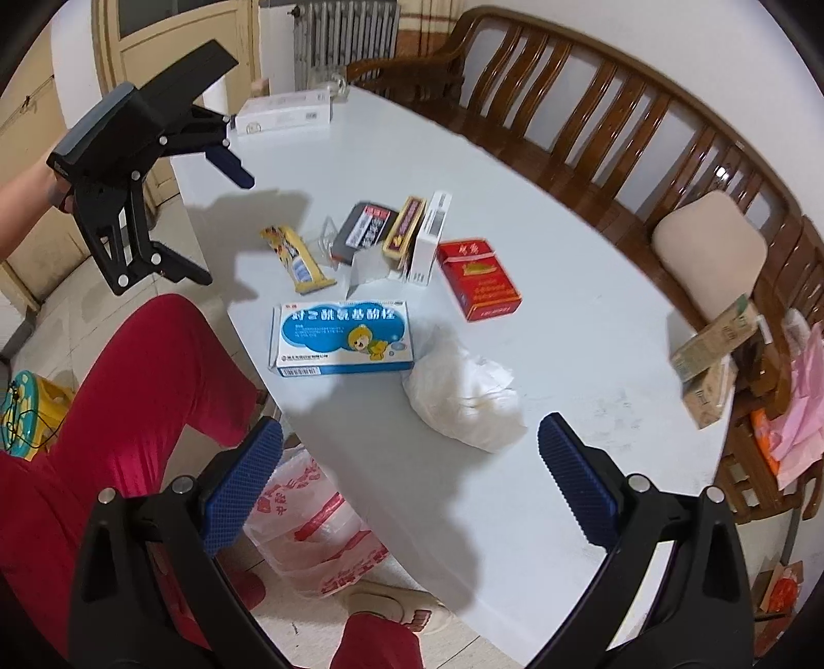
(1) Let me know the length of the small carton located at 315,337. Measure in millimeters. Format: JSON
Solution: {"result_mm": 113}
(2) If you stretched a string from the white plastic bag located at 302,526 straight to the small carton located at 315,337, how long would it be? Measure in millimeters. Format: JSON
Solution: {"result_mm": 538}
